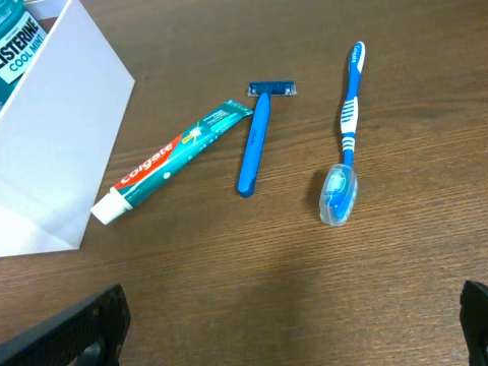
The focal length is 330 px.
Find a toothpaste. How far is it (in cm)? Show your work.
Location: (142, 181)
Edges: (96, 218), (239, 103)
Apparent size = √((239 - 96)² + (218 - 103)²) = 184 px
Physical size ≈ 14.2 cm
Depth = focal length · physical size / apparent size = 330 · 14.2 / 184 = 25.5 cm
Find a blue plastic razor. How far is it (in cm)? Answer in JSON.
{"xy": [262, 89], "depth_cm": 29.4}
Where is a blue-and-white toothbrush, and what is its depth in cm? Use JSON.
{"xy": [337, 194], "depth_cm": 20.7}
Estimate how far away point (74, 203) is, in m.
0.24
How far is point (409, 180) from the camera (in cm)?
22.6
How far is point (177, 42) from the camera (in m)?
0.38
